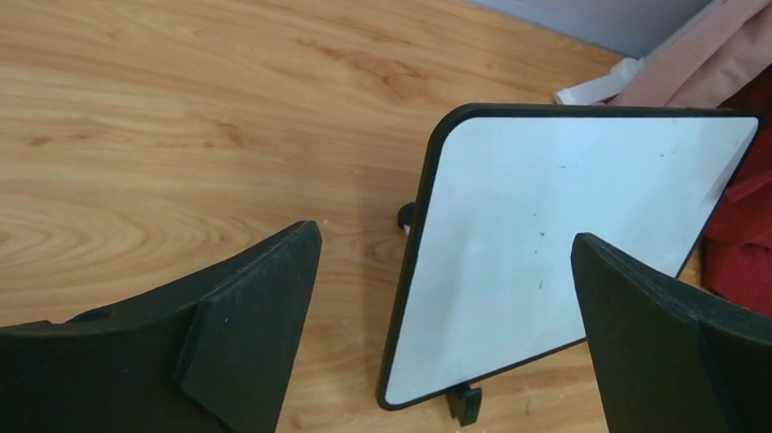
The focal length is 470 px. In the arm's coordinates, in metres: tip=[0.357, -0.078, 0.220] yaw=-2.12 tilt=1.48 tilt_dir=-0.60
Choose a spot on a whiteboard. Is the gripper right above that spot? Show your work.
Whiteboard: pixel (543, 172)
Going straight down, the gripper lands at: (301, 364)
Offset right in the image ≈ 0.079 m
Offset up in the image ≈ 0.078 m
Image right, in the arm's axes = (cos(yaw), sin(yaw)) = (cos(-2.12), sin(-2.12)) = (-0.522, -0.853)
Image up, in the arm's axes = (-sin(yaw), cos(yaw)) = (0.853, -0.522)
Move = offset right × image right + offset up × image up = 0.079 × (-0.522, -0.853) + 0.078 × (0.853, -0.522) = (0.025, -0.108) m
New position = tip + move = (0.357, -0.078) + (0.025, -0.108) = (0.382, -0.186) m
Distance to move = √(0.025² + (-0.108)²) = 0.111 m
Lined up (within 0.02 m)? 0.111 ≥ 0.02, so no
